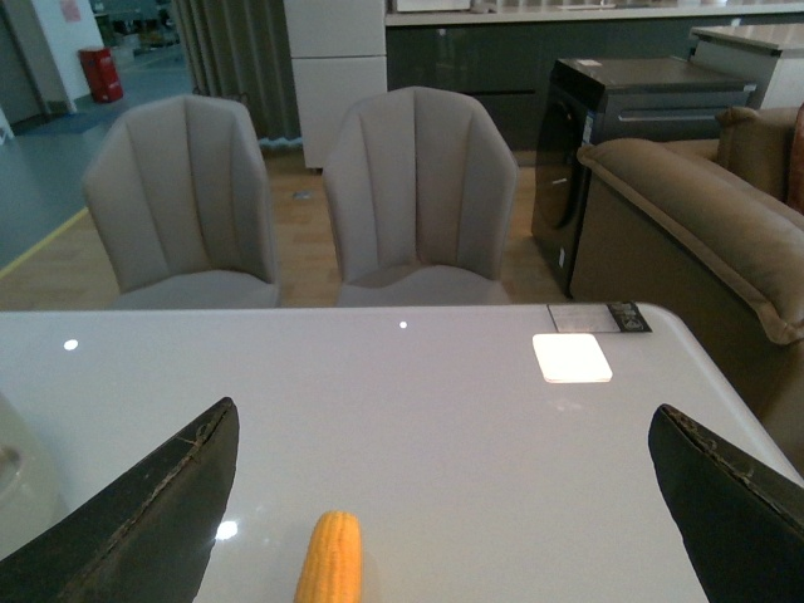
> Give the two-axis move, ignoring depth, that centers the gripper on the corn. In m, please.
left: 0.060 / down: 0.279
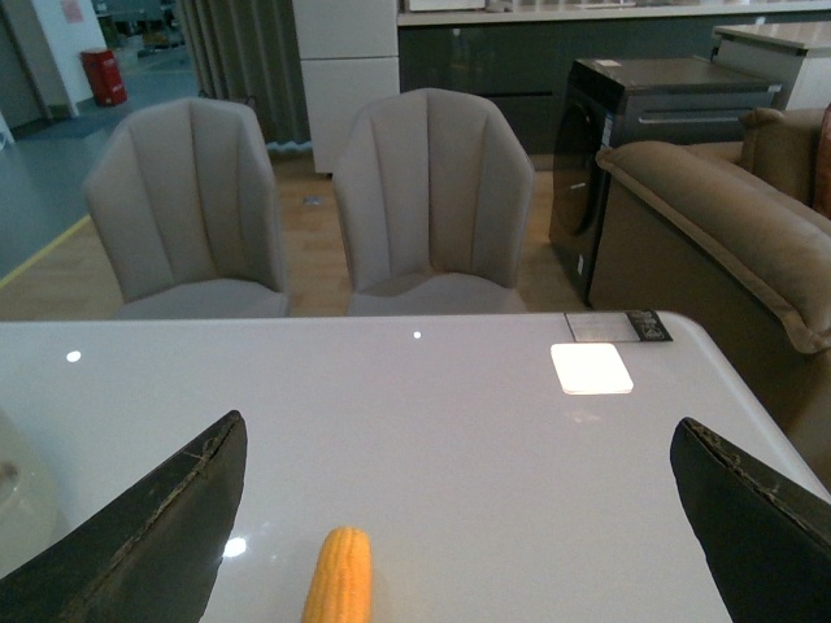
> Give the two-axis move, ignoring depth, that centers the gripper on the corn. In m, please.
left: 0.062 / down: 0.279
